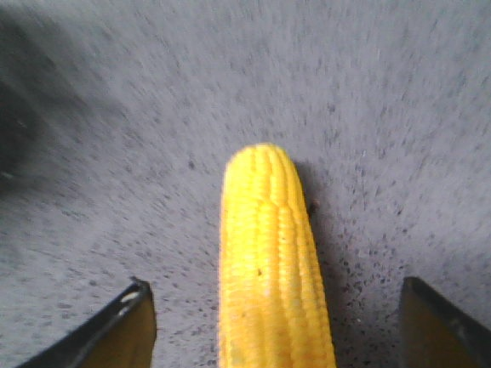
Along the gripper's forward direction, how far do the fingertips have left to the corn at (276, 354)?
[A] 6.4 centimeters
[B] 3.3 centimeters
B
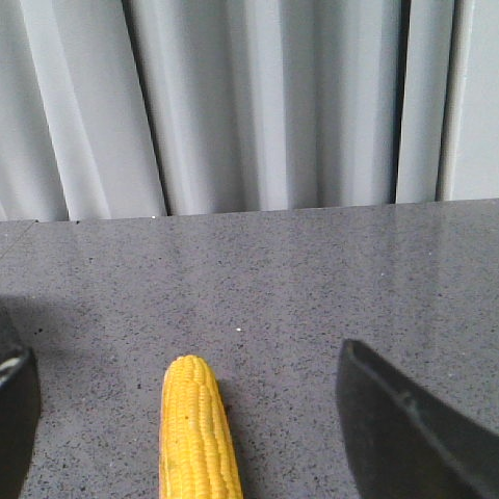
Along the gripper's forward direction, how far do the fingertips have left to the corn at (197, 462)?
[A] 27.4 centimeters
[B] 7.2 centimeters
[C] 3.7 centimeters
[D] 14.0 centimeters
D
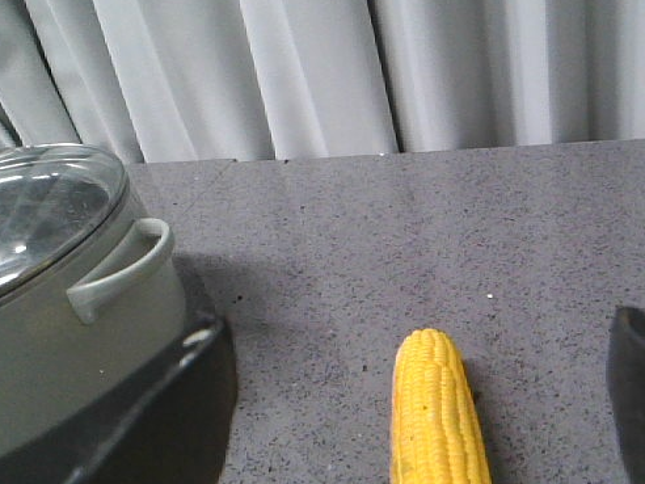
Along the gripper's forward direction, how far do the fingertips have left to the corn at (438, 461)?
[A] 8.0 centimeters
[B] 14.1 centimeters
B
